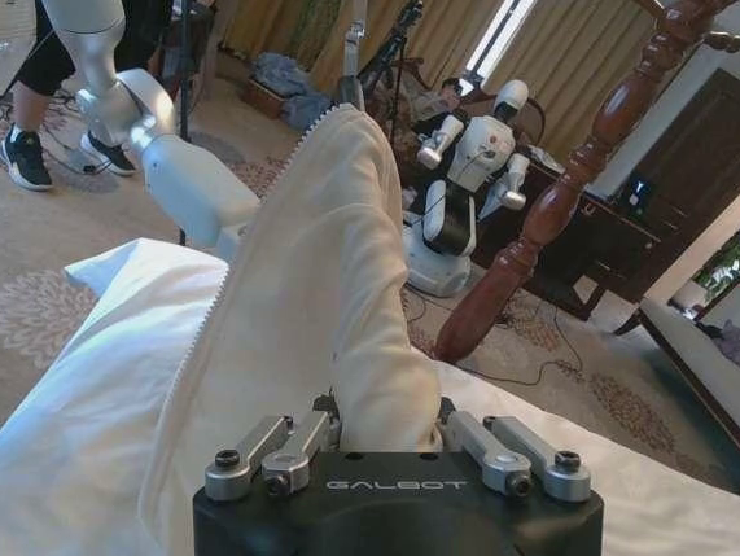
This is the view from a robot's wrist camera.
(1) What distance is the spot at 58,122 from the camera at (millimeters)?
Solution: 2314 mm
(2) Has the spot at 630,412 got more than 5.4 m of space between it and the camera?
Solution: no
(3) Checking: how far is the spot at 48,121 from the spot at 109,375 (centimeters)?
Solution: 213.9 cm
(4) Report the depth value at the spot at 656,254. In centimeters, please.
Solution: 483.8 cm
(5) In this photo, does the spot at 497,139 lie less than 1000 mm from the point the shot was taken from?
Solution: no
